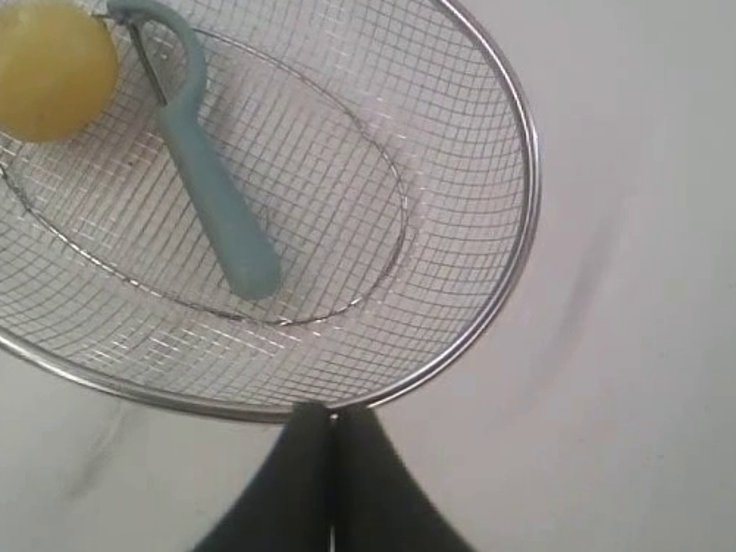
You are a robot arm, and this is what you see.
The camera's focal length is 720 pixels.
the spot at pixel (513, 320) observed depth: 12.8 inches
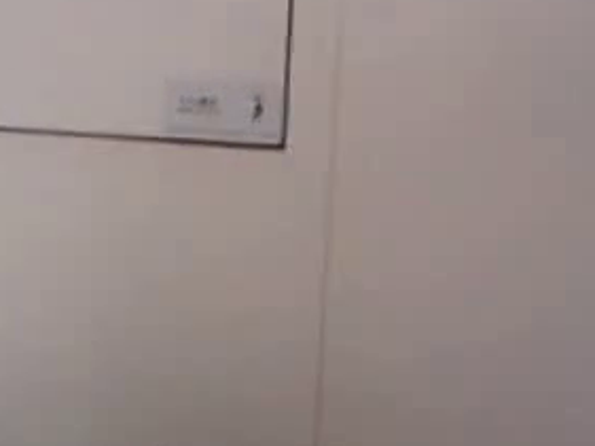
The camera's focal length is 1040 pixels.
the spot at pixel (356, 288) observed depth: 45.2 inches
